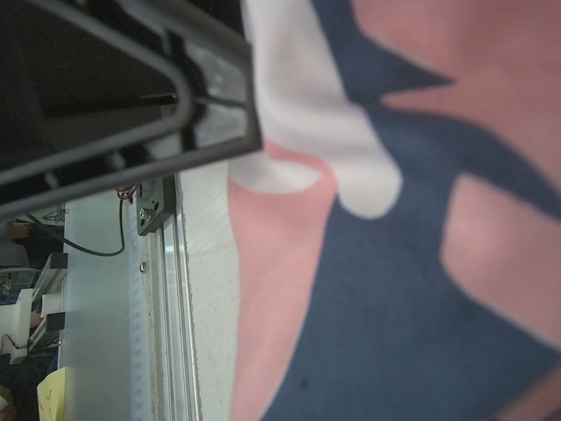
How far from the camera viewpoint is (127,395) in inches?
13.09

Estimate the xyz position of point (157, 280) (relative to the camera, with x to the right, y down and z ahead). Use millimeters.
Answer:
(-122, 65, 293)

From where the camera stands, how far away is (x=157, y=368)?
0.930 feet

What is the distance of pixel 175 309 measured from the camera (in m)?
0.26

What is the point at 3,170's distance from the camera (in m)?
0.07

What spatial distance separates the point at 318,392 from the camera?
0.06 metres

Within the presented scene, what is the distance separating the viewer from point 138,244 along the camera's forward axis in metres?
0.34

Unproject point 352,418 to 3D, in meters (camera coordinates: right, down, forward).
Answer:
(0.015, 0.039, 0.057)

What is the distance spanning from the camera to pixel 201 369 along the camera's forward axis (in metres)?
0.23

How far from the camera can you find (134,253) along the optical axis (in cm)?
34.9

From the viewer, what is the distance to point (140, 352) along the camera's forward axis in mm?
318
